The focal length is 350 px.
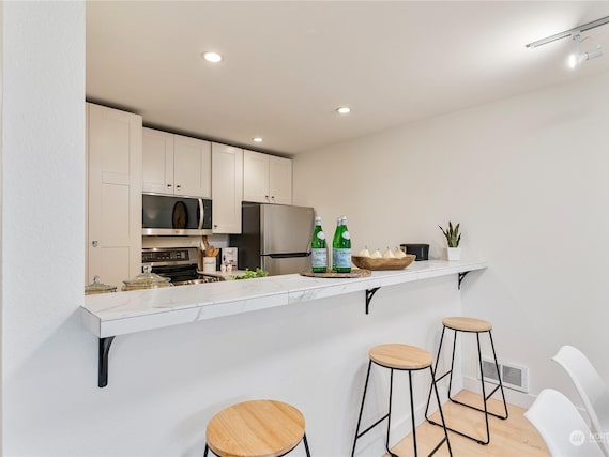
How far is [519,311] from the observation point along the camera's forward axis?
2673 mm

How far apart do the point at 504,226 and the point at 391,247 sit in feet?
3.48

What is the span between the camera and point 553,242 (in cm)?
251

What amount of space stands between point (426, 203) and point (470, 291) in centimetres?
86

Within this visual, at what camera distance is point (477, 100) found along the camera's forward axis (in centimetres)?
277

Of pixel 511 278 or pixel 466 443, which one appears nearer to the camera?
pixel 466 443

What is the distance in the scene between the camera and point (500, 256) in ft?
9.05

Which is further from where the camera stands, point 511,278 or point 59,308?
point 511,278

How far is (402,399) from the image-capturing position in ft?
7.31

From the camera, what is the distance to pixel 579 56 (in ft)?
6.12

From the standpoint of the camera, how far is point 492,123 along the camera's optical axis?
2811 millimetres

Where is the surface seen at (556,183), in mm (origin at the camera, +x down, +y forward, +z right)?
(-325, 2498, 1824)

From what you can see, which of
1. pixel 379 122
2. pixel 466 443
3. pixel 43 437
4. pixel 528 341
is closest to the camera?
pixel 43 437

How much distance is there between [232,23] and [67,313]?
1.54 metres

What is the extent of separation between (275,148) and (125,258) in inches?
84.5

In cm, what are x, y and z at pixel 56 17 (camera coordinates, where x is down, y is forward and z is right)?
(-61, 101, -72)

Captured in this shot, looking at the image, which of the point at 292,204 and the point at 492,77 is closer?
the point at 492,77

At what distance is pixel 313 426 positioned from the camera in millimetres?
1660

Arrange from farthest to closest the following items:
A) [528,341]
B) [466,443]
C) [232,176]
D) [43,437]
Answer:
[232,176]
[528,341]
[466,443]
[43,437]

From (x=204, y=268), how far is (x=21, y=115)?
3.15 m

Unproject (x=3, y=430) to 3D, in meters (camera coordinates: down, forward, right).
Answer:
(0.54, 0.92, -0.80)

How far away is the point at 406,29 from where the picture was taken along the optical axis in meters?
1.82

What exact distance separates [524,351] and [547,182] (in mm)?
1291
